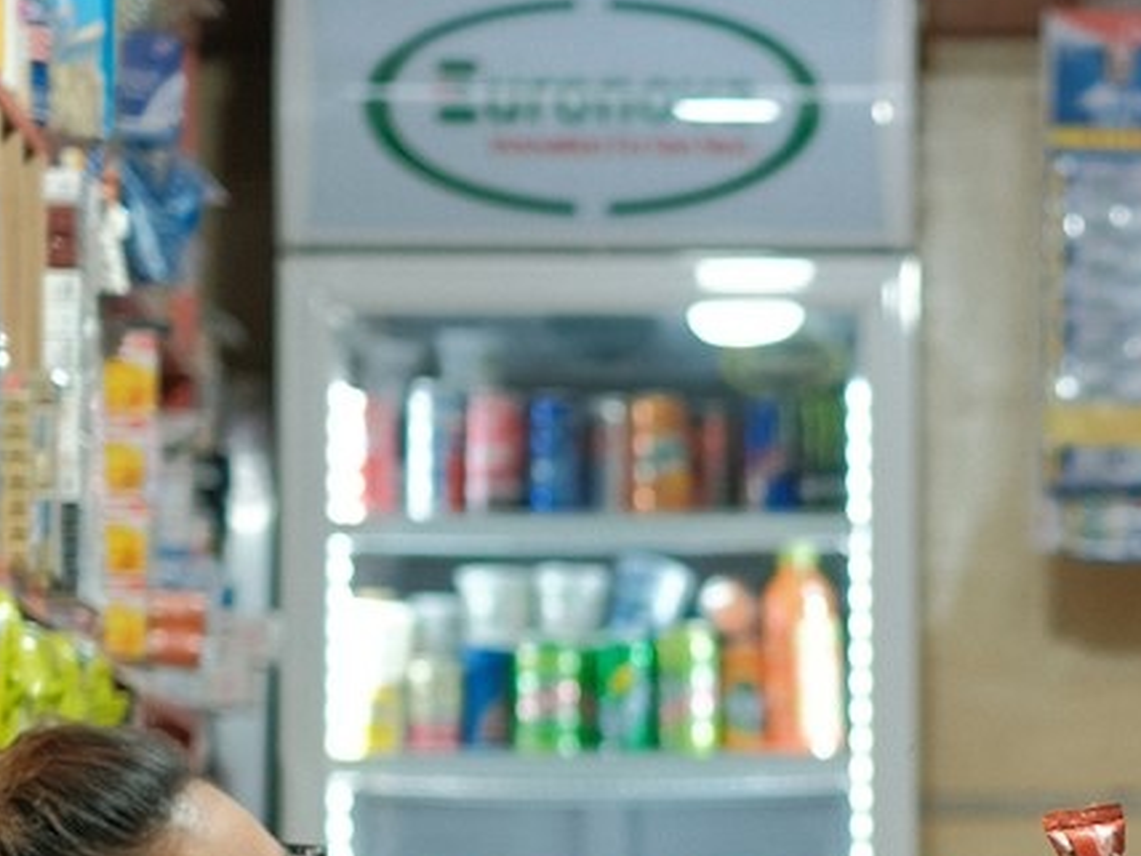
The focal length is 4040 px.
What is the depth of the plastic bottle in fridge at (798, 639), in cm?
603.9
